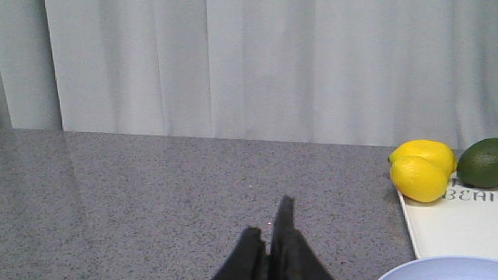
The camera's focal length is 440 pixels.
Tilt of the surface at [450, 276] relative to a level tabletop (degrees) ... 45
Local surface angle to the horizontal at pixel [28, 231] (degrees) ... 0
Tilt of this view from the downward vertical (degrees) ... 69
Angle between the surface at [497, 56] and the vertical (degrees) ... 8
